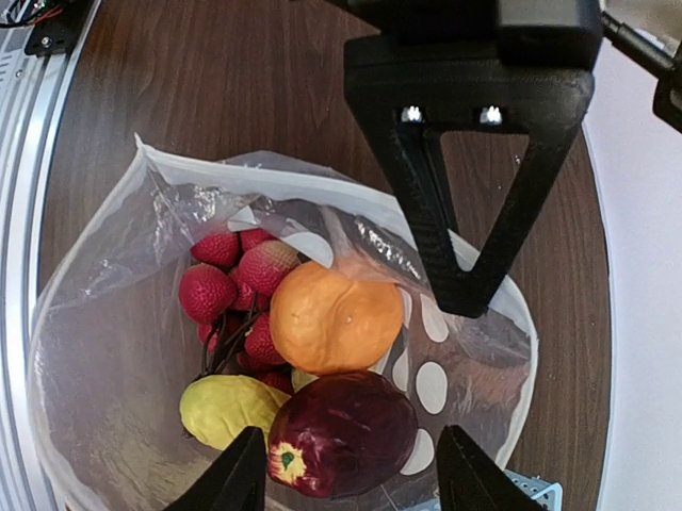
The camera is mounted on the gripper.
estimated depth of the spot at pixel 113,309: 0.267 m.
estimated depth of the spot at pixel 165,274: 0.283 m.
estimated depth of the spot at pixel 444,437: 0.087 m.
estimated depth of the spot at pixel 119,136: 0.287 m.
